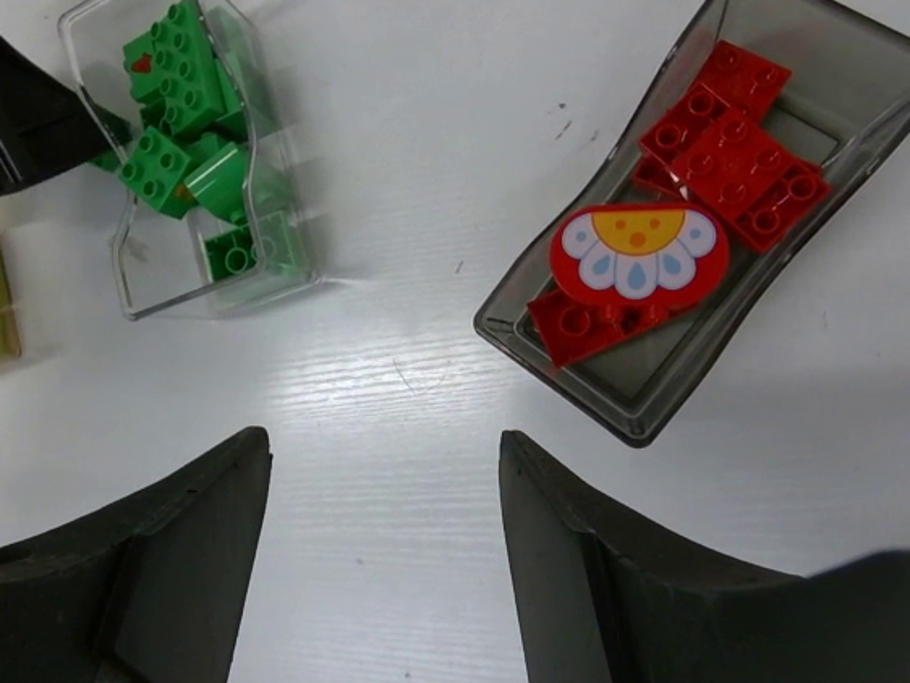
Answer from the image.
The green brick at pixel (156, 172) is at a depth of 31.0 centimeters.
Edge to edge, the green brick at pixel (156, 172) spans 3.7 centimeters.
